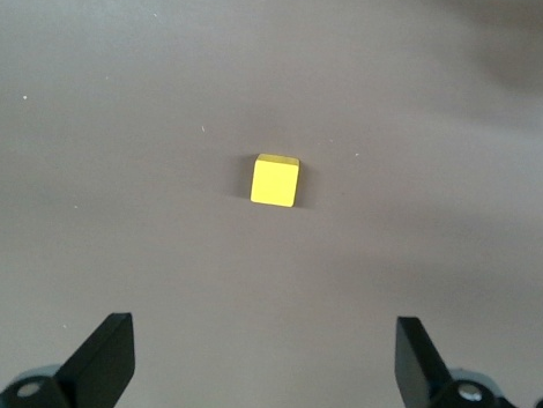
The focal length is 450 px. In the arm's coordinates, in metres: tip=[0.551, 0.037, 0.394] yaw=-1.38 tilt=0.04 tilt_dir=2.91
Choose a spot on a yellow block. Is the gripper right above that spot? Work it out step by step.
Yellow block: pixel (276, 171)
Where the gripper would land: (291, 169)
Offset right in the picture ≈ -0.017 m
Offset up in the picture ≈ -0.002 m
Picture right, in the arm's axes = (cos(yaw), sin(yaw)) = (cos(-1.38), sin(-1.38)) = (0.190, -0.982)
Picture up, in the arm's axes = (-sin(yaw), cos(yaw)) = (0.982, 0.190)
Move = offset right × picture right + offset up × picture up = -0.017 × (0.190, -0.982) + (-0.002) × (0.982, 0.190) = (-0.005, 0.016) m
Target = tip + move = (0.551, 0.037) + (-0.005, 0.016) = (0.546, 0.053) m
Length of the move = √((-0.005)² + 0.016²) = 0.017 m
Lined up (within 0.02 m)? 0.017 < 0.02, so yes
